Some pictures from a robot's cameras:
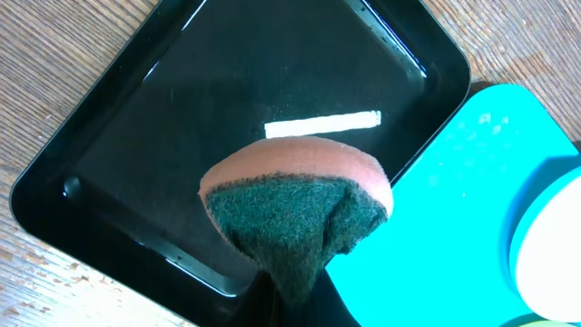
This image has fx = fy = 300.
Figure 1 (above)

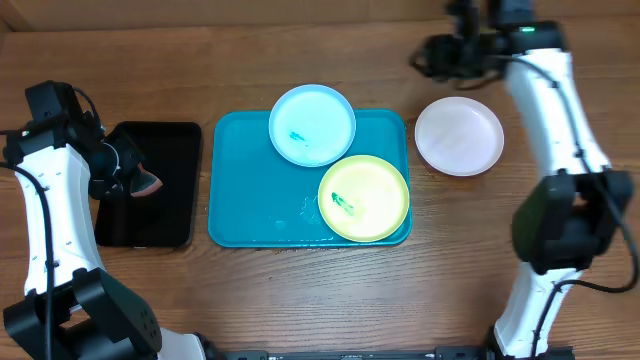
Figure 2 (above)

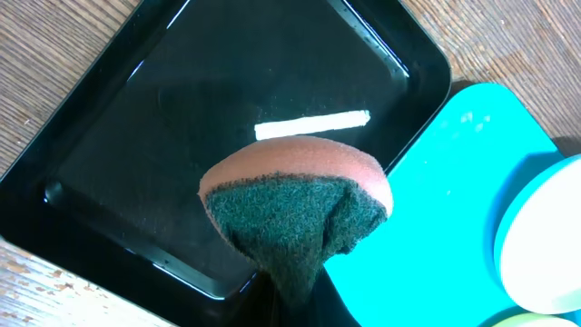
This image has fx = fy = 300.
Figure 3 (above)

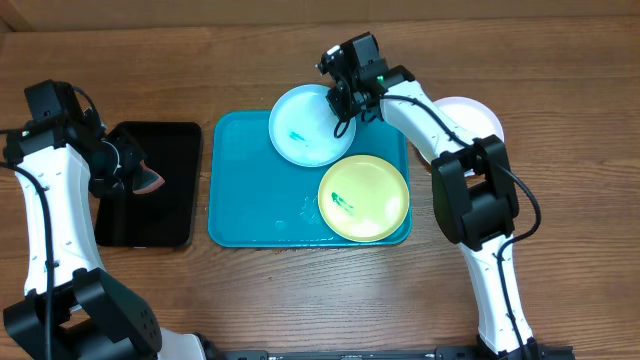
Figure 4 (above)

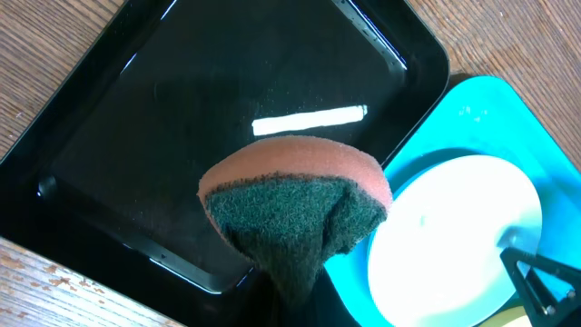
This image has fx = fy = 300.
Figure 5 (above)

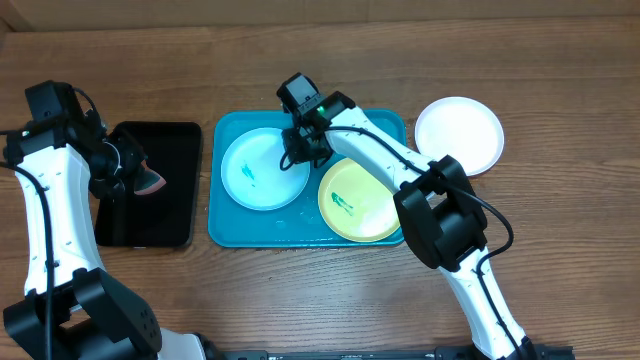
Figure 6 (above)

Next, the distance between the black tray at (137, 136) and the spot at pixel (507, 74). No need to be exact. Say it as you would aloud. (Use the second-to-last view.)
thirteen inches
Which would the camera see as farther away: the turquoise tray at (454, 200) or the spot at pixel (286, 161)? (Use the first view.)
the turquoise tray at (454, 200)
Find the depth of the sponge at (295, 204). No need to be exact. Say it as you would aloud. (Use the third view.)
three inches
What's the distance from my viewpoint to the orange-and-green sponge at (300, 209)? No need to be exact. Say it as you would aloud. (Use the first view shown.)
three inches
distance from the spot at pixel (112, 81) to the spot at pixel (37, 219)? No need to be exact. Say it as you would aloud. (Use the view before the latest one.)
four inches
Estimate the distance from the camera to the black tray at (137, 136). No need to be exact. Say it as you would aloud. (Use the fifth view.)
eight inches
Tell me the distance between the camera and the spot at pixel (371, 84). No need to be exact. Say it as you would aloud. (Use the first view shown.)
nine inches
